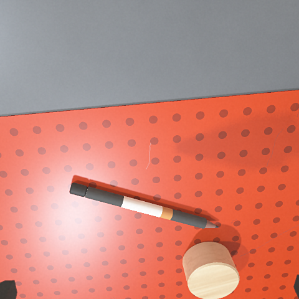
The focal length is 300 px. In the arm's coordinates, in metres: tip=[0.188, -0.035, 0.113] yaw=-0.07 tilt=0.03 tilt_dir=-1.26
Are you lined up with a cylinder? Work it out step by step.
Cylinder: pixel (210, 270)
Where the gripper would land: (137, 147)
Gap right in the image ≈ 0.055 m
Gap up in the image ≈ -0.094 m
Image right, in the arm's axes = (cos(yaw), sin(yaw)) = (cos(-0.07), sin(-0.07)) = (0.998, -0.070)
Image up, in the arm's axes = (-sin(yaw), cos(yaw)) = (0.070, 0.998)
Move = gap right × image right + gap up × image up = 0.055 × (0.998, -0.070) + (-0.094) × (0.070, 0.998) = (0.048, -0.098) m
Goal = tip + move = (0.188, -0.035) + (0.048, -0.098) = (0.236, -0.133) m
Distance to move = √(0.048² + (-0.098)²) = 0.109 m
Lined up (within 0.02 m)? 0.109 ≥ 0.02, so no
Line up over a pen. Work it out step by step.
Pen: pixel (140, 206)
Where the gripper would land: (137, 147)
Gap right in the image ≈ 0.002 m
Gap up in the image ≈ -0.045 m
Image right, in the arm's axes = (cos(yaw), sin(yaw)) = (cos(-0.07), sin(-0.07)) = (0.998, -0.070)
Image up, in the arm's axes = (-sin(yaw), cos(yaw)) = (0.070, 0.998)
Move = gap right × image right + gap up × image up = 0.002 × (0.998, -0.070) + (-0.045) × (0.070, 0.998) = (-0.001, -0.045) m
Goal = tip + move = (0.188, -0.035) + (-0.001, -0.045) = (0.187, -0.080) m
Distance to move = √((-0.001)² + (-0.045)²) = 0.045 m
Lined up before the move (within 0.02 m)? 0.045 ≥ 0.02, so no
